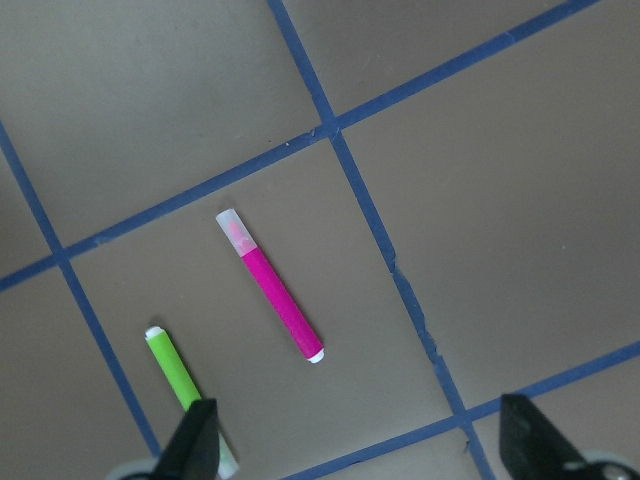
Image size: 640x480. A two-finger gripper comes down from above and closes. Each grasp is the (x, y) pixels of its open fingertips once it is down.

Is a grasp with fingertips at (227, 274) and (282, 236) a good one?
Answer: Yes

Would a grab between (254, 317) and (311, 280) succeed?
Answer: Yes

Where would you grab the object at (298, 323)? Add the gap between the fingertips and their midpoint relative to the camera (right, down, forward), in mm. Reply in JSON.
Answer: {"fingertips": [[253, 297], [293, 272]], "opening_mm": 37, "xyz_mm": [-37, 34, 354]}

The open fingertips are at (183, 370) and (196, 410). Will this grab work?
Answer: No

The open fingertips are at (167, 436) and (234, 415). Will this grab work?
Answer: No

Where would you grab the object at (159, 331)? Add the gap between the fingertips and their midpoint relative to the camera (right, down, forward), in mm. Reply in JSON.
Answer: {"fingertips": [[155, 371], [194, 353]], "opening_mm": 36, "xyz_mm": [-117, 97, 369]}

